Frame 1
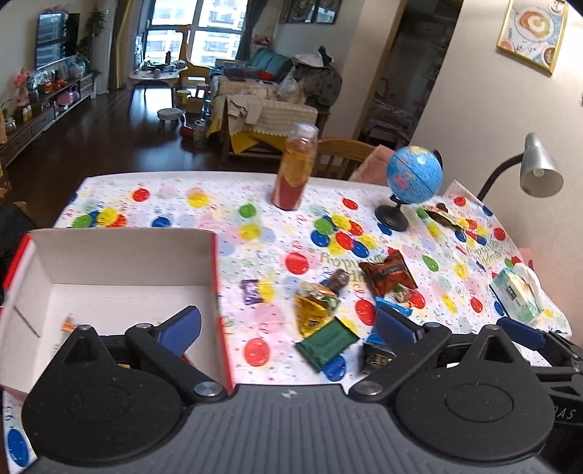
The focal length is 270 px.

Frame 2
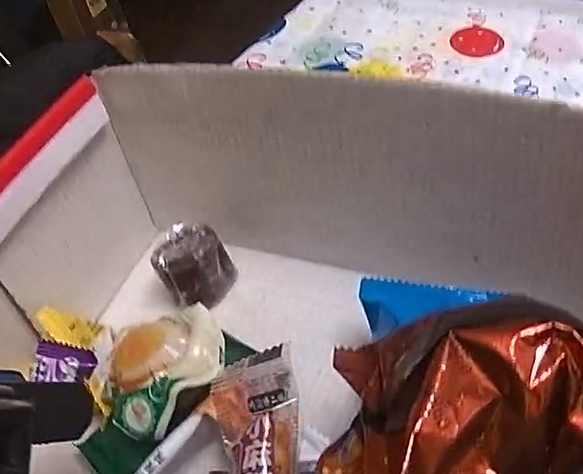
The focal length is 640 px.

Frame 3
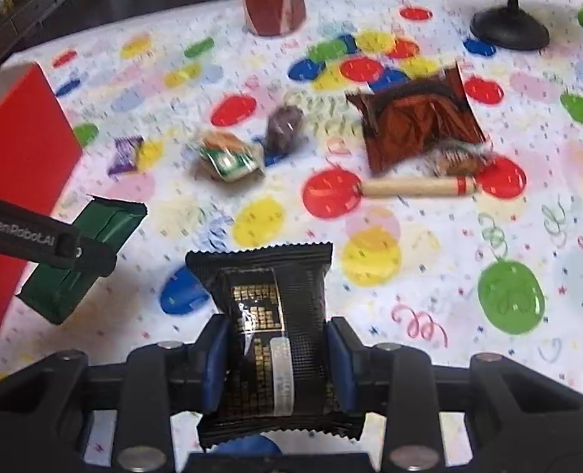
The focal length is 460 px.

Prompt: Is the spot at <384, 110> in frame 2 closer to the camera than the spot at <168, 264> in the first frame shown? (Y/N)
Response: Y

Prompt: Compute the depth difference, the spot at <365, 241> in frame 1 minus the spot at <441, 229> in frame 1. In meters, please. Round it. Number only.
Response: -0.12

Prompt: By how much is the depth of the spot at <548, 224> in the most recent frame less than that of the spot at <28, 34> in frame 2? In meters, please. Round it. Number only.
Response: 1.73

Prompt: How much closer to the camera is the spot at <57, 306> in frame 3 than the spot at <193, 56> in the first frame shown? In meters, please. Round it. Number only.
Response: 3.46

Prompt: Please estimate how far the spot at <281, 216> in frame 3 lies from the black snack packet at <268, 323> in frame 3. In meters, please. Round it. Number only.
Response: 0.19

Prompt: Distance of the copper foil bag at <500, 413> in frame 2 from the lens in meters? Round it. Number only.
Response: 0.16

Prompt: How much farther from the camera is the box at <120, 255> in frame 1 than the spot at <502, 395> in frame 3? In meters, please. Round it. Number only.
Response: 0.24

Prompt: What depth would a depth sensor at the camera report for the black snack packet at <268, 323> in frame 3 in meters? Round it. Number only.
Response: 0.13

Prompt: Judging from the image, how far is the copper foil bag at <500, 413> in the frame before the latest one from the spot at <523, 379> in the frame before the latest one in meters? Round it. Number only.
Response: 0.01

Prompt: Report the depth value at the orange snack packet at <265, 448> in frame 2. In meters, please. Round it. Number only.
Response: 0.13

